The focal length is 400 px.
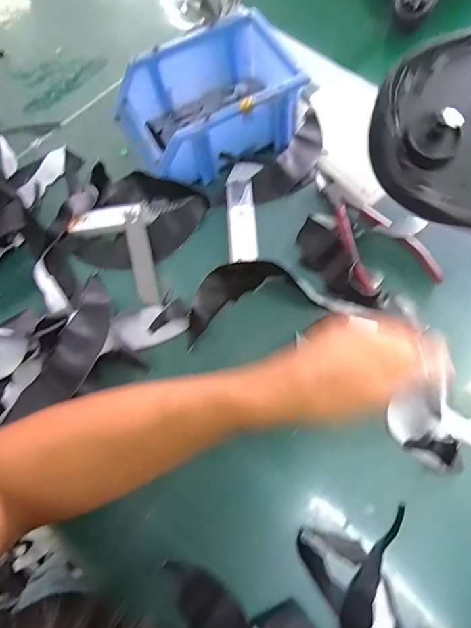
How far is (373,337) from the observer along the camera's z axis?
0.261 meters

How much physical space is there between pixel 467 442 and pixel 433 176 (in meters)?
0.214

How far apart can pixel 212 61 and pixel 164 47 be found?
0.200 ft

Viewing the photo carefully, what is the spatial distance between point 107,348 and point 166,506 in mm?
138

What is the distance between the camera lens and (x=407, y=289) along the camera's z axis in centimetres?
36.3

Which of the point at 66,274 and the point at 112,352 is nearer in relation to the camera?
the point at 112,352

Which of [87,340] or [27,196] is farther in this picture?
[27,196]

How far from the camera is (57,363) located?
35.5 centimetres

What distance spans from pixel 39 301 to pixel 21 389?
0.293 ft

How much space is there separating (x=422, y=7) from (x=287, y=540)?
0.589 meters

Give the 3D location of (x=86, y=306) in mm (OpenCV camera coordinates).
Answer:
(-135, -8, 379)

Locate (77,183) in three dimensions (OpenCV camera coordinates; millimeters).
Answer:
(-171, -142, 444)

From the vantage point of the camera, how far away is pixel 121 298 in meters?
0.385

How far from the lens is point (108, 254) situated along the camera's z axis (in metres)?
0.410

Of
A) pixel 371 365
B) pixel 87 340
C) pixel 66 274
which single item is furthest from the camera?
pixel 66 274

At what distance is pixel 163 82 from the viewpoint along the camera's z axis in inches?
16.80

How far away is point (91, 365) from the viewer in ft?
1.139

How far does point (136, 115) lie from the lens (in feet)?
1.424

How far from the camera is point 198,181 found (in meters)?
0.425

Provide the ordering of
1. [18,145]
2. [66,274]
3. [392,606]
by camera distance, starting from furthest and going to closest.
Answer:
[18,145] → [66,274] → [392,606]

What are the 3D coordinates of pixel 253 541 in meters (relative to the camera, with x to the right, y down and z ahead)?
(0.015, 0.173, 0.315)

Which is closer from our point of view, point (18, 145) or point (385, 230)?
point (385, 230)

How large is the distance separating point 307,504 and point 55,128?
486 mm
